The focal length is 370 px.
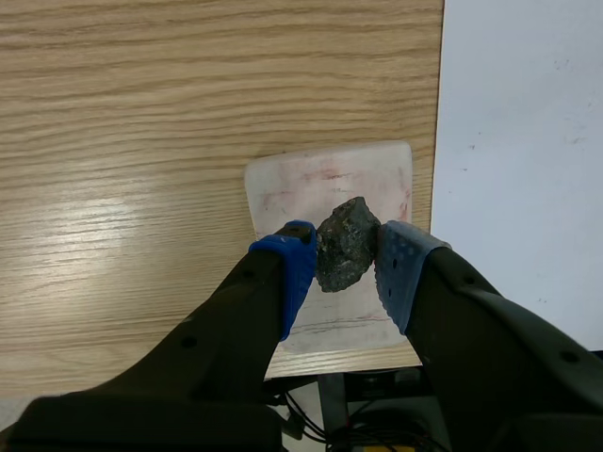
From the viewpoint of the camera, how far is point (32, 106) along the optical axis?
5.07 inches

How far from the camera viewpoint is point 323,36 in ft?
0.39

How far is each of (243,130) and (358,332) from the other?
0.10 m

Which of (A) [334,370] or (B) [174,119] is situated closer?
(B) [174,119]

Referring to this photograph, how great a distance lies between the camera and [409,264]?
0.12 meters

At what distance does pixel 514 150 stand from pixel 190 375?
0.14 m

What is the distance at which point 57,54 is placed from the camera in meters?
0.12

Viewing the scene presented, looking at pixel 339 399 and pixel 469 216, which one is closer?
pixel 469 216

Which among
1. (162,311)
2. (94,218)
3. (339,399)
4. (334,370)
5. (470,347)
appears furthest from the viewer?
(339,399)

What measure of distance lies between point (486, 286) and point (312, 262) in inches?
2.30

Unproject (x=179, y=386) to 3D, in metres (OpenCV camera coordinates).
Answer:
(-0.022, 0.027, 0.065)

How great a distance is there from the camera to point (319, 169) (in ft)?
0.42

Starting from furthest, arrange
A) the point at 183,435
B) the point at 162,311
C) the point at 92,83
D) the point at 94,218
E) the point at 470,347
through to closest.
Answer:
the point at 162,311 → the point at 94,218 → the point at 92,83 → the point at 470,347 → the point at 183,435

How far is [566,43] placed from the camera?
0.401ft

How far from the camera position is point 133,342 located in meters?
0.18

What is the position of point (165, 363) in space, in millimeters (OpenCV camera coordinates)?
(-27, 25, 71)

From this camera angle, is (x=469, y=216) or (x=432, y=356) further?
(x=469, y=216)

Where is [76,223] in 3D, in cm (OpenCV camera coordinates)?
(-9.4, -0.4, 15.2)

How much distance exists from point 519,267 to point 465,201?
0.05 meters

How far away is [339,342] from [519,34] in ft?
0.46

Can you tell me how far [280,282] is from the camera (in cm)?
11.2

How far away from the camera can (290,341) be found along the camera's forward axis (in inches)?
6.75

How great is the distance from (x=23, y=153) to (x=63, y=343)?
9.9cm
